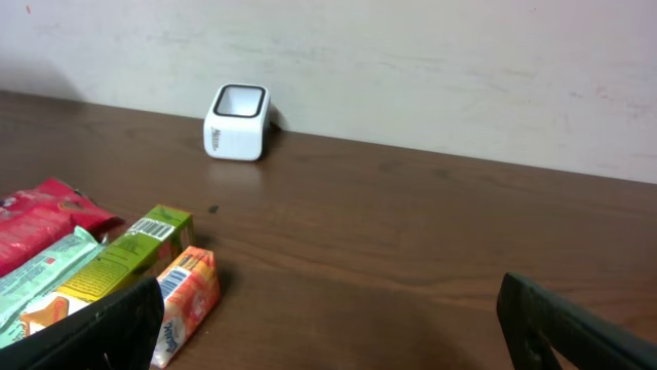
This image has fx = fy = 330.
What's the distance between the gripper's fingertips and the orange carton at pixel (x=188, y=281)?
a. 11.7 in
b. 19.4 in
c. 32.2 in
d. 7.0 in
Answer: d
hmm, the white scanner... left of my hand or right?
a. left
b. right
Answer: a
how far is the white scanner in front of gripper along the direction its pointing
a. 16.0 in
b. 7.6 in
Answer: a
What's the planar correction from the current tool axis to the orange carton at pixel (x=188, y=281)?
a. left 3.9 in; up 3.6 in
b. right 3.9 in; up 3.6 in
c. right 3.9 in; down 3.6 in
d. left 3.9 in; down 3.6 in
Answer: d
